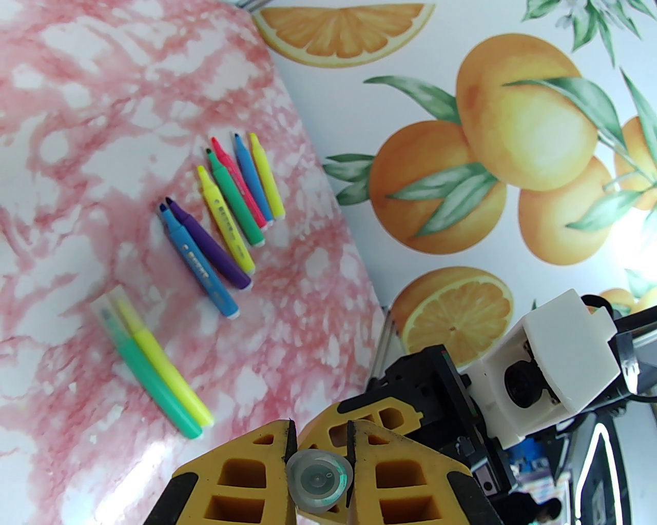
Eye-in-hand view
Measured from the camera, is the spot at pixel (433,429) farther than the spot at pixel (270,12)?
No
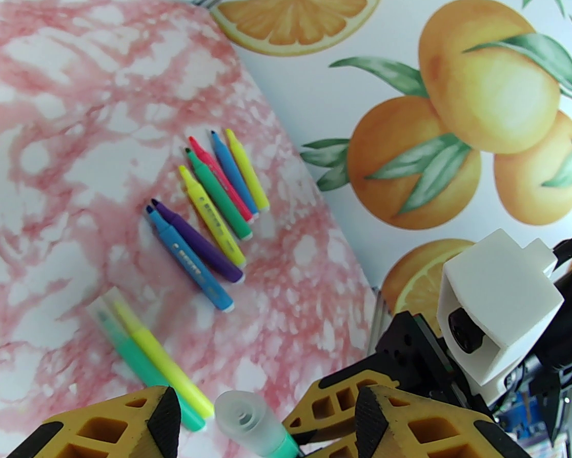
Measured from the camera, is the spot at pixel (211,304) farther than the spot at pixel (328,237)?
No
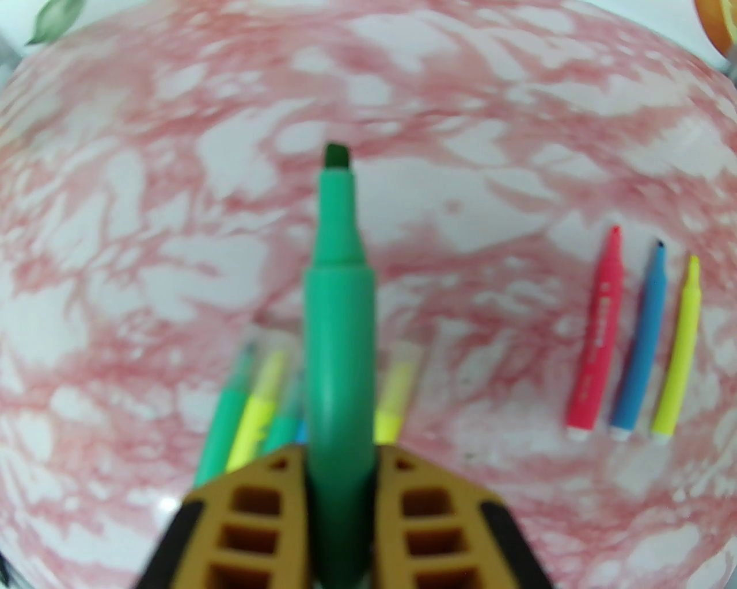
Measured from the camera, is the spot at pixel (544,474) farther than the spot at pixel (334,576)?
Yes
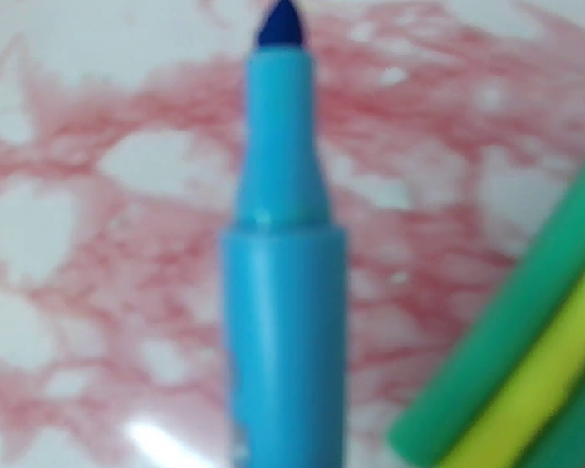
Measured from the camera, is the spot at pixel (516,212) farther than the spot at pixel (15,207)?
No
